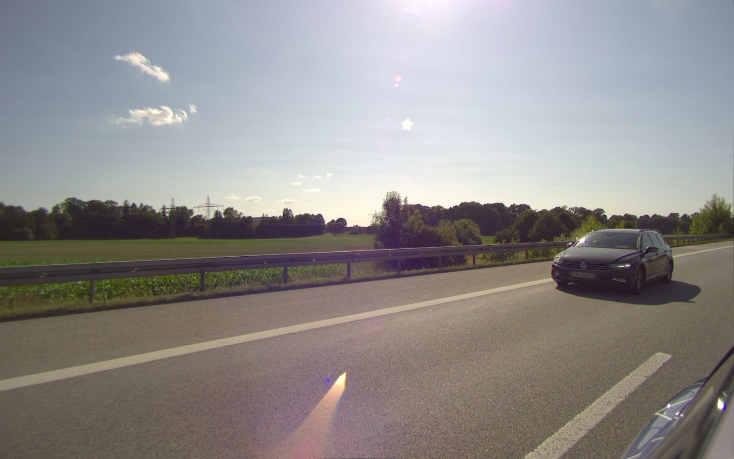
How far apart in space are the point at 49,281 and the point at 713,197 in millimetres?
77824

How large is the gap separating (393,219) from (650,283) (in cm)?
3249

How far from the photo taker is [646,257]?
8.62 m

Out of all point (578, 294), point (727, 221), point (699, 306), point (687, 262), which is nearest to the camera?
point (699, 306)

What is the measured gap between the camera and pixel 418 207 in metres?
46.7

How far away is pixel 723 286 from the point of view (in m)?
9.36

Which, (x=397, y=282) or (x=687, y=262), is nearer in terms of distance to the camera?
(x=397, y=282)

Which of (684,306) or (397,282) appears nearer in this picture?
(684,306)

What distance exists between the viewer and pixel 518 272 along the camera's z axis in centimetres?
1181

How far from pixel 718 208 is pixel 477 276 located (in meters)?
68.5

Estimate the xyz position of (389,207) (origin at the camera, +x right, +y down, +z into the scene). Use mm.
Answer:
(3004, -1880, 41856)

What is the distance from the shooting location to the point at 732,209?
5626 centimetres

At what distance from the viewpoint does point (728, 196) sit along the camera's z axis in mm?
56832

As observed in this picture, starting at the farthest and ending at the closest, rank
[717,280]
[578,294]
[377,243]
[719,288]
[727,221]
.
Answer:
[727,221] > [377,243] > [717,280] > [719,288] > [578,294]

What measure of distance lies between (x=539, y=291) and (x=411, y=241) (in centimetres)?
3501

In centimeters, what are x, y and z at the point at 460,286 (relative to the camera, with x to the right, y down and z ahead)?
(233, 140, 906)

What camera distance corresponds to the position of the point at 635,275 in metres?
8.34

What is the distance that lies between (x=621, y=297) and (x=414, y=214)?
116 ft

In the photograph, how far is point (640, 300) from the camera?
755cm

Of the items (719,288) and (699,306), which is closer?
(699,306)

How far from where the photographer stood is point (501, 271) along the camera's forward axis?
1195 cm

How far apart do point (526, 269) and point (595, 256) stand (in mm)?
3638

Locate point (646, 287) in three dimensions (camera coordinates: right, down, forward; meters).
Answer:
(6.82, 1.44, 9.10)
